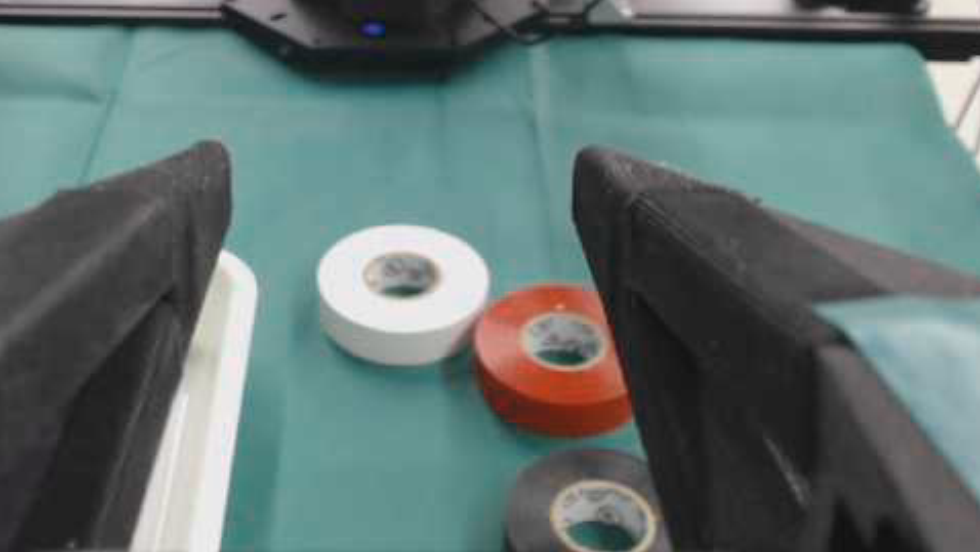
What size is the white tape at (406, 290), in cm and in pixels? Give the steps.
Real size: about 7.3 cm
Edges: (320, 295), (486, 295)
Size in the image = 486 - 320 = 166 px
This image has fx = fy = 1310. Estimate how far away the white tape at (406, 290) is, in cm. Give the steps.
Depth = focal length * real size / size in the image = 1310 * 7.3 / 166 = 57.6 cm
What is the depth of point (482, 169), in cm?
69.6
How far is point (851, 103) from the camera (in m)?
0.758
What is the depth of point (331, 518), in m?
0.489
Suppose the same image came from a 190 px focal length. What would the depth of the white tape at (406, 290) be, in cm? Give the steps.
Depth = focal length * real size / size in the image = 190 * 7.3 / 166 = 8.4 cm
